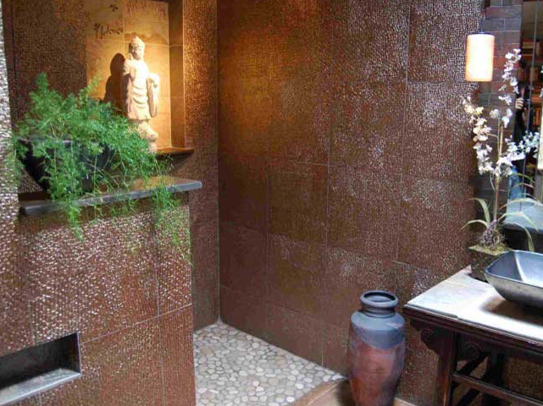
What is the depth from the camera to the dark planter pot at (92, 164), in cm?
172.0
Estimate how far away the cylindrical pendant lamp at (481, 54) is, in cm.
235.0
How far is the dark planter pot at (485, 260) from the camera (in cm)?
235.5
